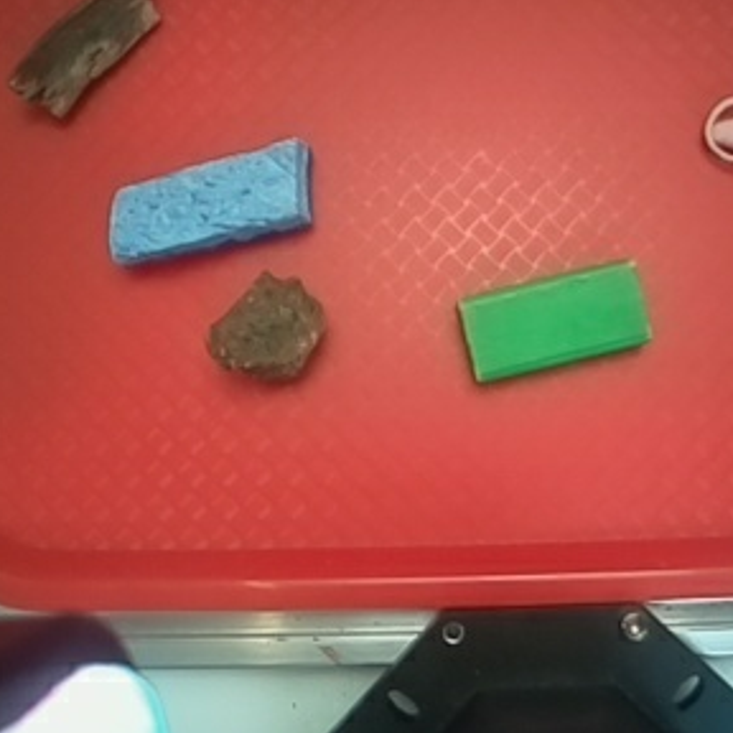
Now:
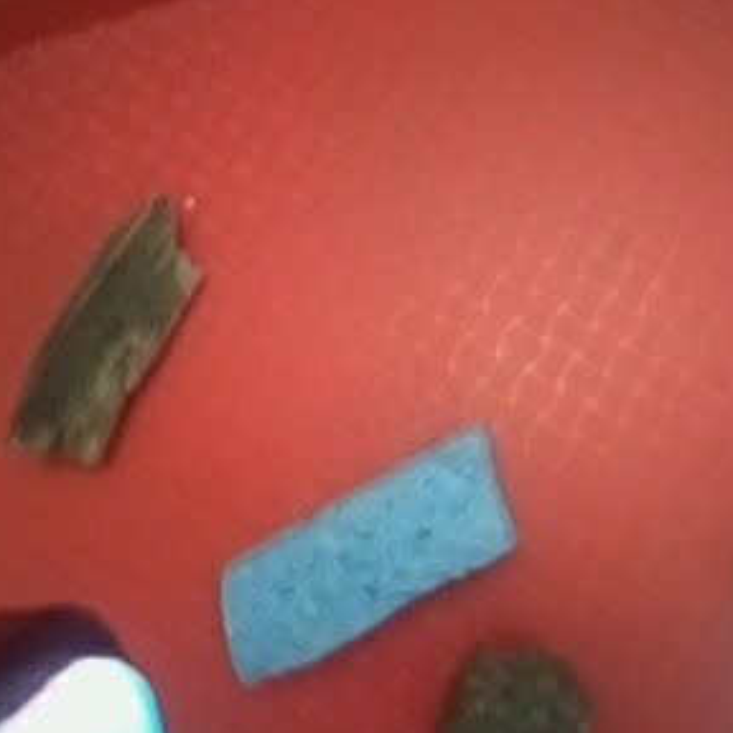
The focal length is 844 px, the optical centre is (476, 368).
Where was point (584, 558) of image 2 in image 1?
[353, 251]
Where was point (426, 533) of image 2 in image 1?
[247, 192]
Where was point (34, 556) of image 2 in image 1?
[5, 171]
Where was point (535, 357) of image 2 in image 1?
[355, 117]
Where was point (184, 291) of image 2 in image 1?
[144, 25]
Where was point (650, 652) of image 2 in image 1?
[379, 320]
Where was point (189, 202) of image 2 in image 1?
out of view
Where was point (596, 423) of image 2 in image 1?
[384, 170]
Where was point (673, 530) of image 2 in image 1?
[414, 248]
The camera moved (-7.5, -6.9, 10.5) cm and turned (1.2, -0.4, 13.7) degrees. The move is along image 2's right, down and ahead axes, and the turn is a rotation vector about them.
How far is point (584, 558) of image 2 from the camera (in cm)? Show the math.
Same point in image 1: (353, 251)
Lens distortion: small
Corrected for the turn = (353, 251) rotated by (-1.2, 0.4, -13.7) degrees = (337, 301)
Disparity in y = 301 − 558 = -257 px
Pixels from centre = 301 − 368 = -67 px
Depth = (focal length × move down − pixels from centre × move ahead) ÷ disparity = (844 × (-6.9) − (-67) × 10.5) ÷ (-257) = (-5823.6 − (-703.5)) ÷ (-257) = -5120.1 ÷ (-257) = 19.9 cm
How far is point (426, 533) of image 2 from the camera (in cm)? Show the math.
Same point in image 1: (247, 192)
Lens distortion: small
Corrected for the turn = (247, 192) rotated by (-1.2, 0.4, -13.7) degrees = (221, 269)
Disparity in y = 269 − 533 = -264 px
Pixels from centre = 269 − 368 = -99 px
Depth = (focal length × move down − pixels from centre × move ahead) ÷ disparity = (844 × (-6.9) − (-99) × 10.5) ÷ (-264) = (-5823.6 − (-1039.5)) ÷ (-264) = -4784.1 ÷ (-264) = 18.1 cm
